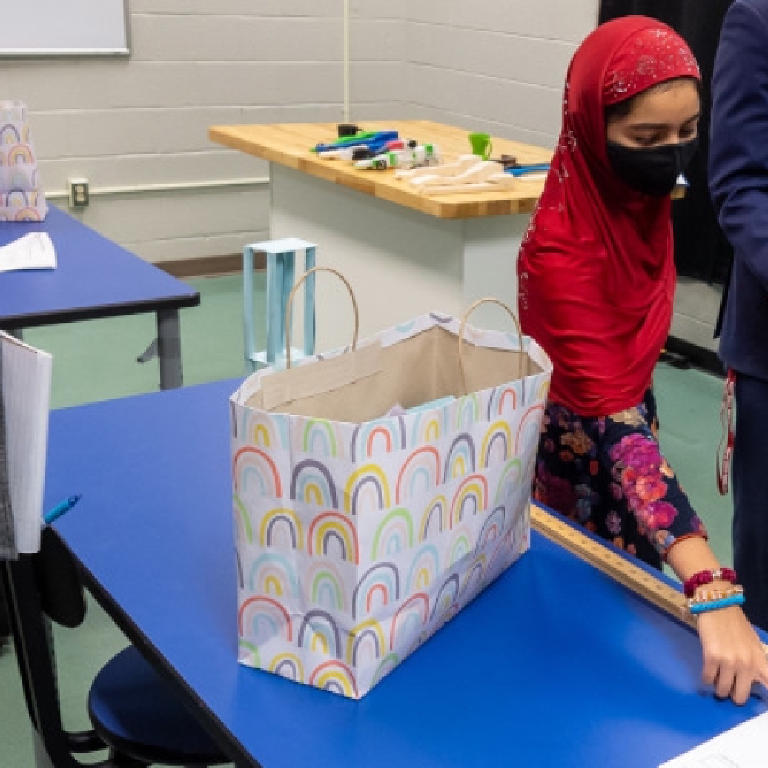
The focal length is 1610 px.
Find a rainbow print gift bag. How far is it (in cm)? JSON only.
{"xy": [378, 495], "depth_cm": 153.4}
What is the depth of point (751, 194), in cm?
249.6
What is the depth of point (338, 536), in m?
1.55
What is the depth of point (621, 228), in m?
2.17
